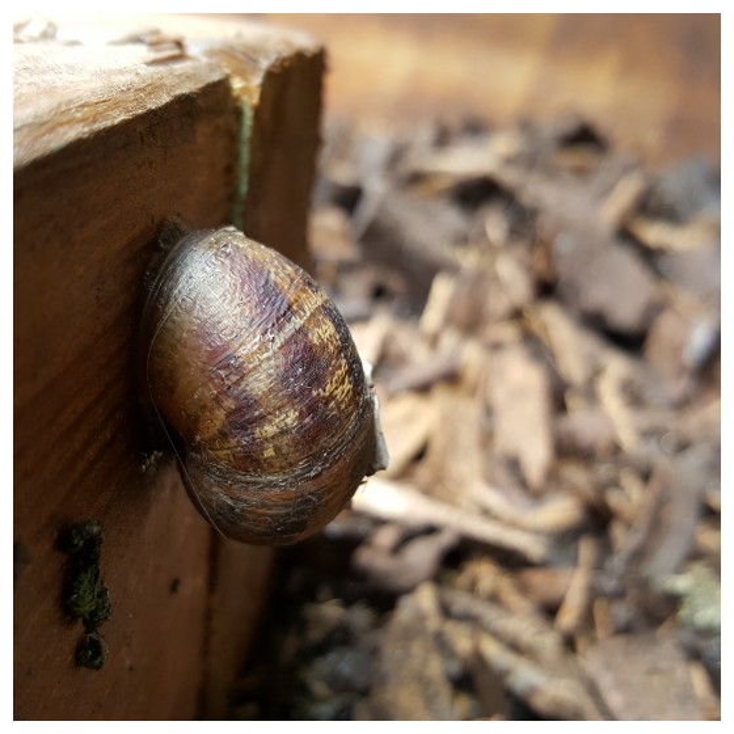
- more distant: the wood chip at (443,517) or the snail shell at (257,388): the wood chip
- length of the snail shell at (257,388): 32 mm
